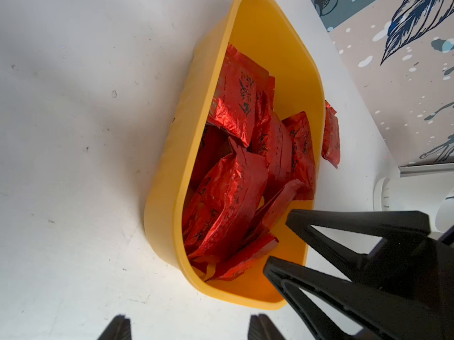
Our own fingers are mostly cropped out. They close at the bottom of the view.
In the gripper's frame of reference, is the shallow yellow-orange plastic storage box at x=255, y=26 up or down from the jaws' axis, and how much? Tell me briefly. Target offset 11.0cm up.
Lateral offset direction of the shallow yellow-orange plastic storage box at x=255, y=26 relative to the TCP: left or right? Tell me briefly. Right, judging by the image.
Quick check: fingertips to the shallow yellow-orange plastic storage box at x=255, y=26, along the approach axis, how far? Tell me briefly. About 20.4cm along the axis.
